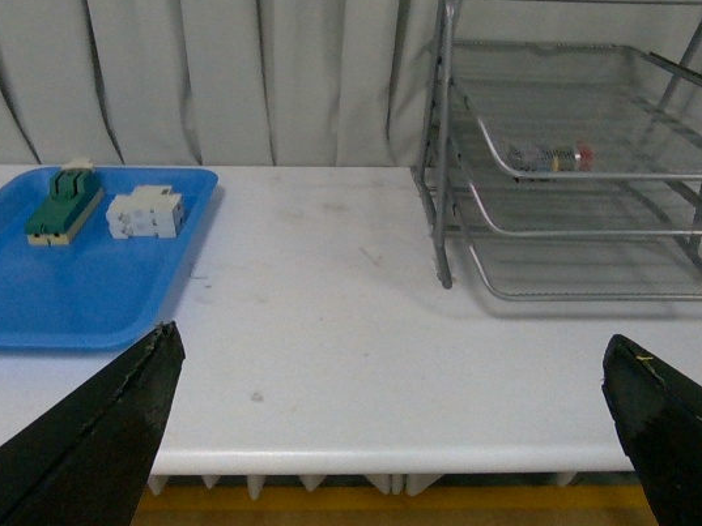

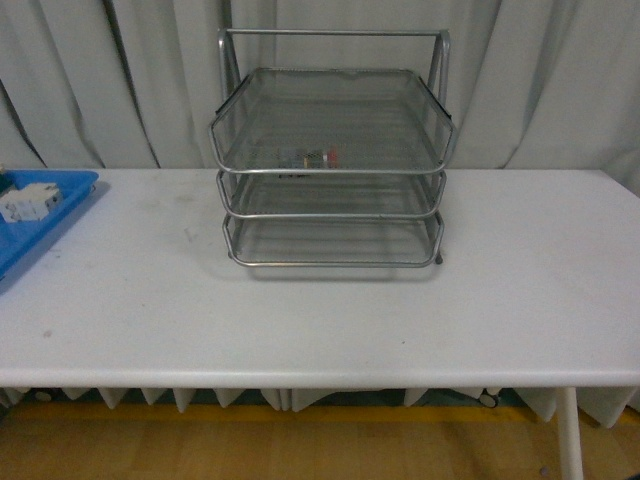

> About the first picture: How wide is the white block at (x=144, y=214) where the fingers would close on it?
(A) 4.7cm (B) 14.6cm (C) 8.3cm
C
